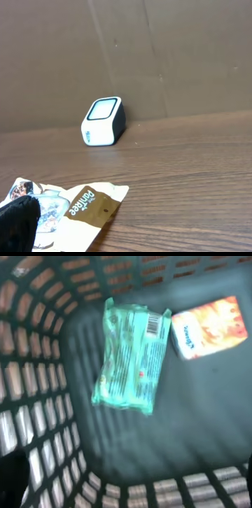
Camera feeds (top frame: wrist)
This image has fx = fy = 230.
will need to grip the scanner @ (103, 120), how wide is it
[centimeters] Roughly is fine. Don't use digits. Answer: eleven centimetres
